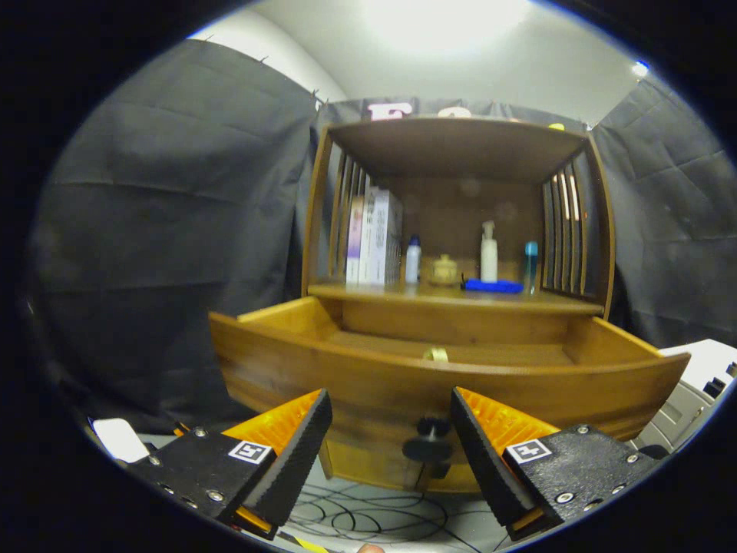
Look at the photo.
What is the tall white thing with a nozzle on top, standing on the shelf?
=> It is a pump bottle.
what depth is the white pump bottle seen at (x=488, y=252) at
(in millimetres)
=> 587
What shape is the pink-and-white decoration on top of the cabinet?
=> The letter E
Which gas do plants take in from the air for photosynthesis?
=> Carbon dioxide
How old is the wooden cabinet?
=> I can't tell the cabinet's age from a photo.
